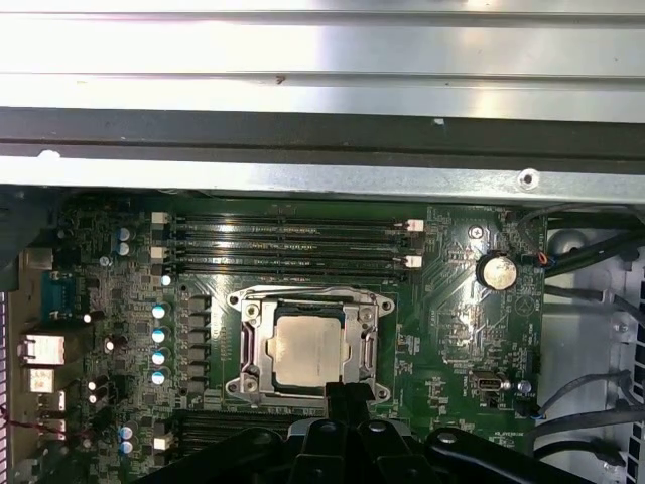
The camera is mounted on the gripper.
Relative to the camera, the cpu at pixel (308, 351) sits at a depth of 24.4cm.
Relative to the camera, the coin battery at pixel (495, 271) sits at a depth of 24.1cm.
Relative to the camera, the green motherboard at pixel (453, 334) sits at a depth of 24.9cm.
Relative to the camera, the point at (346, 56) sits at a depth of 26.8cm.
